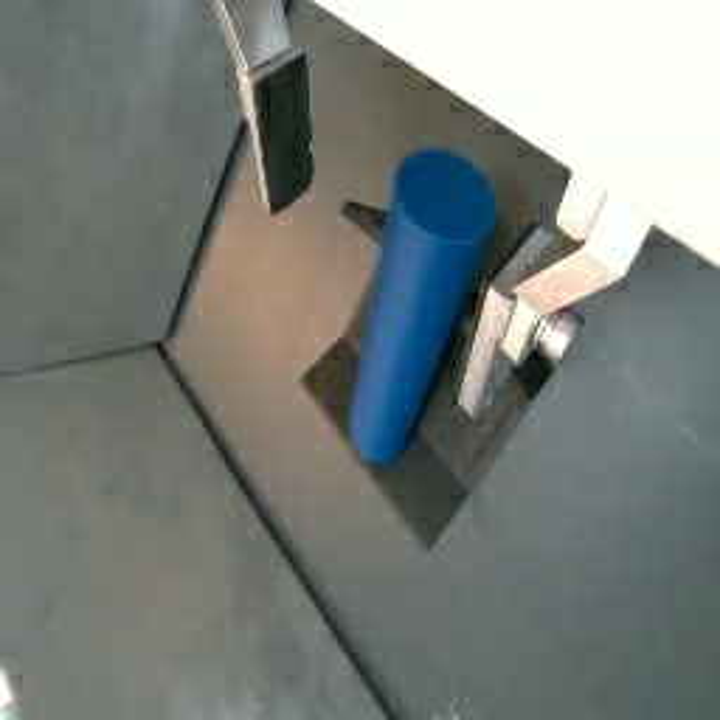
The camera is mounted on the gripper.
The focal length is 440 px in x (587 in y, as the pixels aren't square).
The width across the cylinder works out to 3.6 centimetres.
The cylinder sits 16.3 centimetres from the camera.
